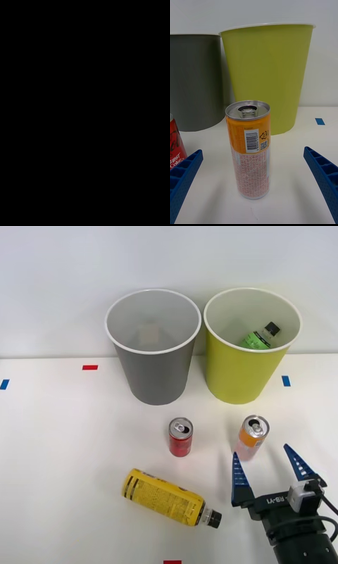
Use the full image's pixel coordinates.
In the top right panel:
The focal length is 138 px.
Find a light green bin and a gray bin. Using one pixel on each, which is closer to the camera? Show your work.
Light green bin: at (267, 70), depth ≈ 25.7 cm
Gray bin: at (194, 80), depth ≈ 30.9 cm
Depths: 25.7 < 30.9
Answer: light green bin
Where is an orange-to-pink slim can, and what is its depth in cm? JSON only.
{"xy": [250, 148], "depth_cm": 15.0}
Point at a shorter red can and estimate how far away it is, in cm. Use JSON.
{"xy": [176, 145], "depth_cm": 21.9}
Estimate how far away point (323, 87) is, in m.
0.446
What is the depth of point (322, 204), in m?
0.185
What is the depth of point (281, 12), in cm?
36.9
